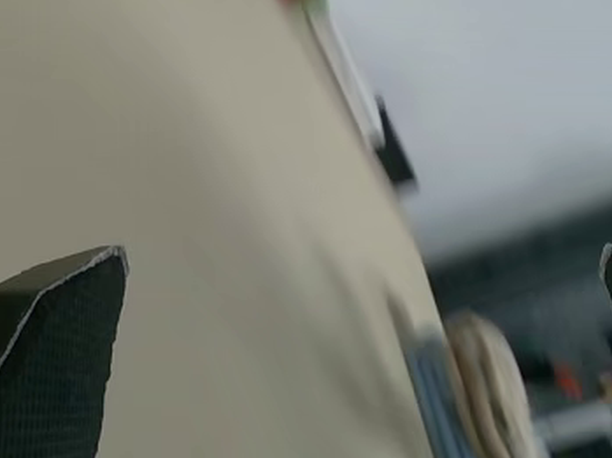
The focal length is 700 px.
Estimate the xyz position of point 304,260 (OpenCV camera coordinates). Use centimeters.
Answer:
(-0.1, 1.7, 38.9)

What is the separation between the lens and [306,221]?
1.399 feet

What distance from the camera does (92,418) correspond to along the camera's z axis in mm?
91

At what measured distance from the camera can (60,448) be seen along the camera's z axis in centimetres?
7.8

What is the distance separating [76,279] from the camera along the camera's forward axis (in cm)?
8.4

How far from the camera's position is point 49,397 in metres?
0.07

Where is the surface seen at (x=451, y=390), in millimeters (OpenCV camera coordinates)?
(128, 143, 615)

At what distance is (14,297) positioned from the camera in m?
0.07

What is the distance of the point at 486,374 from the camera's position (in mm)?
615

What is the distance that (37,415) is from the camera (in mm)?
72

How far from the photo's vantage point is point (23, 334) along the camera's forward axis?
69mm

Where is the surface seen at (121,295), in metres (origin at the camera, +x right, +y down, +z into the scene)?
(-0.028, 0.010, 0.106)
